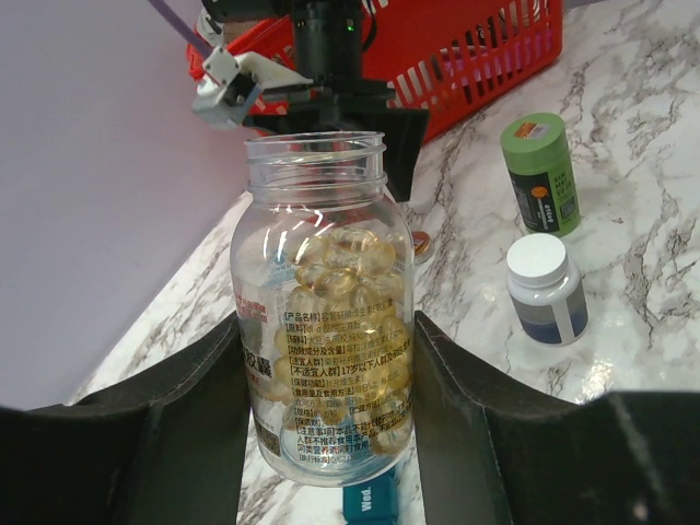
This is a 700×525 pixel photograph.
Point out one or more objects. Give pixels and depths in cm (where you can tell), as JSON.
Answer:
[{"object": "clear bottle", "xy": [326, 328]}, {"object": "containers", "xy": [366, 504], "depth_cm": 30.5}]

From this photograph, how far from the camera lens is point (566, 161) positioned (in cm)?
34.5

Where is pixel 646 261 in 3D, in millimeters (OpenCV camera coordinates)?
(238, -5, 343)

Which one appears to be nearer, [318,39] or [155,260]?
[318,39]

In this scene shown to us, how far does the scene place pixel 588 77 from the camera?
0.52 metres

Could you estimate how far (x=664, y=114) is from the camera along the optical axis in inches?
16.85

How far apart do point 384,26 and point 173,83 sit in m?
0.37

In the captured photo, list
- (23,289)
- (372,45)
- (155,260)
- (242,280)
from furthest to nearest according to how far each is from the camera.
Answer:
(155,260) > (23,289) > (372,45) > (242,280)

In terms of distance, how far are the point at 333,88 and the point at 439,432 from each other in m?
0.28

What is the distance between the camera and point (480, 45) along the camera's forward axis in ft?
1.72

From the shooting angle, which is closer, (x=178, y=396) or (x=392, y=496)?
(x=178, y=396)

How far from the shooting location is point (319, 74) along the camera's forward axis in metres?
0.32

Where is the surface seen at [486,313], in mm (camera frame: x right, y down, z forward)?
(120, 41, 384)

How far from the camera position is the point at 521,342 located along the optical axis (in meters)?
0.35

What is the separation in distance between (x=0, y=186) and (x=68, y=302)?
0.17m

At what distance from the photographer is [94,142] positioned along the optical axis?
0.60 meters

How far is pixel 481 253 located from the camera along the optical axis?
42.8 centimetres

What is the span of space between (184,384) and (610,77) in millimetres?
591
